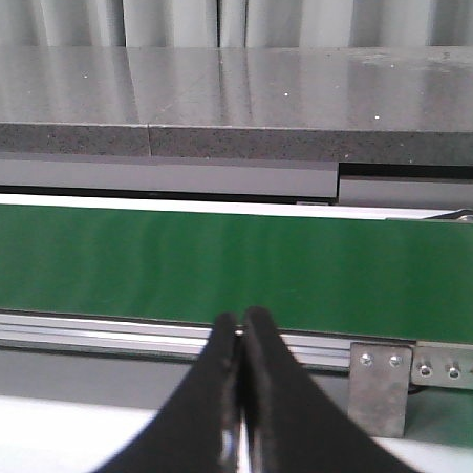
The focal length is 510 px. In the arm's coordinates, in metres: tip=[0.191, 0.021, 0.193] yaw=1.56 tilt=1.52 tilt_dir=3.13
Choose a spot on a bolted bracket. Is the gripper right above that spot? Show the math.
Bolted bracket: at (379, 365)
Where the gripper would land: below the image
Gap right in the image ≈ 0.076 m
Gap up in the image ≈ 0.144 m
Image right, in the arm's axes = (cos(yaw), sin(yaw)) = (cos(1.56), sin(1.56)) = (0.011, 1.000)
Image up, in the arm's axes = (-sin(yaw), cos(yaw)) = (-1.000, 0.011)
Move = gap right × image right + gap up × image up = 0.076 × (0.011, 1.000) + 0.144 × (-1.000, 0.011) = (-0.143, 0.078) m
New position = tip + move = (0.191, 0.021) + (-0.143, 0.078) = (0.048, 0.099) m
Length of the move = √((-0.143)² + 0.078²) = 0.163 m
Lined up (within 0.02 m)? 0.163 ≥ 0.02, so no
